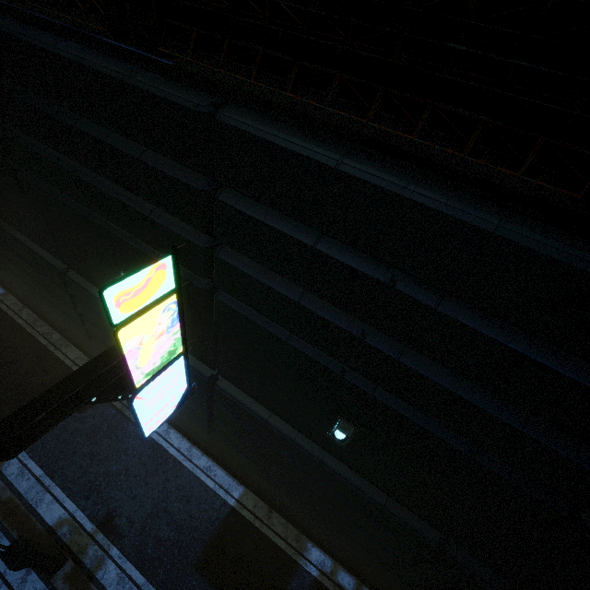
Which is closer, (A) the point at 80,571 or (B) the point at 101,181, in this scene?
(B) the point at 101,181

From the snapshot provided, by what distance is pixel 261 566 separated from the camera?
9.49m

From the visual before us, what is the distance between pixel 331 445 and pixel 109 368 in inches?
248

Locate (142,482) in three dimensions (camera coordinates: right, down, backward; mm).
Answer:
(-5418, 6662, -10477)

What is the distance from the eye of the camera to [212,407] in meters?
8.82

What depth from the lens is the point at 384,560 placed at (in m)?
7.48

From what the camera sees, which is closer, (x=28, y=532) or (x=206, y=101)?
(x=206, y=101)

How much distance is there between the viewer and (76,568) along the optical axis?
28.5 ft

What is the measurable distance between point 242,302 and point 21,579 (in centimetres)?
1106

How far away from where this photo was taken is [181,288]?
5246 mm

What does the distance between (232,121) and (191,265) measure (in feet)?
8.38

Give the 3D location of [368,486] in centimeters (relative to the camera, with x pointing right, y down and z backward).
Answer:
(157, 410, -633)

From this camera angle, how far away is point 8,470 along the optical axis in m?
10.0

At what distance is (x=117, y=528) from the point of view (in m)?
9.49

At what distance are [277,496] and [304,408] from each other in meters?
6.12

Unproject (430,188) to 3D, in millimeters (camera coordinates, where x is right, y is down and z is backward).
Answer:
(1255, -983, -2723)

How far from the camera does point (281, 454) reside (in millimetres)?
7414

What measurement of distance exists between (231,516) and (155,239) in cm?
1004

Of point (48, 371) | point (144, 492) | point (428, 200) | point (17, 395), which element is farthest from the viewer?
point (48, 371)

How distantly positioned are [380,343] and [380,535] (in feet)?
19.2

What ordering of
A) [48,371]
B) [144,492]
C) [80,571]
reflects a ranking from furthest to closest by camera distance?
1. [48,371]
2. [144,492]
3. [80,571]

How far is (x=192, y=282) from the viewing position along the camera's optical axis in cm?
537

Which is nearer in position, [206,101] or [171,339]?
[206,101]
